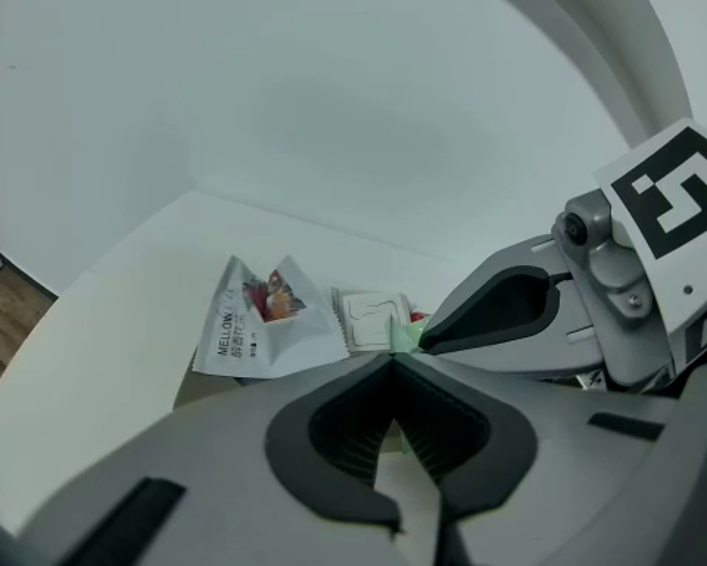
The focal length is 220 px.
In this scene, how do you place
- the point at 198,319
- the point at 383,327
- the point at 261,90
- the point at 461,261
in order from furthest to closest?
the point at 461,261 > the point at 261,90 > the point at 198,319 > the point at 383,327

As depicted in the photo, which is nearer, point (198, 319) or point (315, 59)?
point (198, 319)

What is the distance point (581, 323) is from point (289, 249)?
35.6cm

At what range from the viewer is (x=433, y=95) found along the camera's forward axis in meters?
0.28

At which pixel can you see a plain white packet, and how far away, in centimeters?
[370,319], 17.6 centimeters

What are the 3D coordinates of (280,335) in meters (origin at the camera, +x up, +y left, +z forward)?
(-0.034, 0.046, 0.142)

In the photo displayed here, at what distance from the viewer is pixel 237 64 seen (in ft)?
0.81

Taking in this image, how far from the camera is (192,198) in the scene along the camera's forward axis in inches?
14.13

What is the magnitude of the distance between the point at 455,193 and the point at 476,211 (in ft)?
0.24

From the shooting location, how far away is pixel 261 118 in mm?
312

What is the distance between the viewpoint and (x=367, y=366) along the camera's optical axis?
3.97 inches

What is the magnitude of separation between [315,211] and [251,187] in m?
0.13

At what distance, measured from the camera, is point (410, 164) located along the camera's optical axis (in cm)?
36.9

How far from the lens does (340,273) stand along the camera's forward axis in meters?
0.35

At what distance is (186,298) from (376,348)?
21.3 cm

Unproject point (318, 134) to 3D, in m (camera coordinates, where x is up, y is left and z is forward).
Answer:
(0.252, 0.068, 0.334)

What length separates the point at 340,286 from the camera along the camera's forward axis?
0.33 m

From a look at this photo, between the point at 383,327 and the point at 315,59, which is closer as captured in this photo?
the point at 383,327
